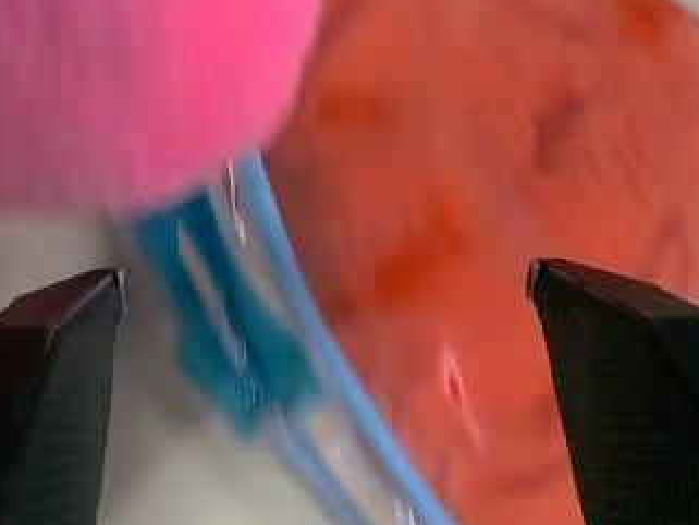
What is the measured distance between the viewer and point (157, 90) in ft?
0.250

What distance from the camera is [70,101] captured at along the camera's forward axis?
0.247 ft

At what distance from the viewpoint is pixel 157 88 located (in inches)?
2.99

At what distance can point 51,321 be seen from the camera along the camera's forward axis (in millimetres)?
77

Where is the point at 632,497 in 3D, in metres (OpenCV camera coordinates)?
(0.026, 0.021, 0.081)

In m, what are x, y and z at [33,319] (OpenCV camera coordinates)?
(-0.029, 0.005, 0.077)

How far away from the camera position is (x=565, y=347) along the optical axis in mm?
99

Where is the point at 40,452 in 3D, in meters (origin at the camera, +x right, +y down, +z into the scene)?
(-0.025, 0.015, 0.068)

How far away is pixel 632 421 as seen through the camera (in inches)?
3.17

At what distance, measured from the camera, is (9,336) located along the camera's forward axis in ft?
0.242

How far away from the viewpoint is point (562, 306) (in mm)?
100

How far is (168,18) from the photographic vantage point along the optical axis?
74mm
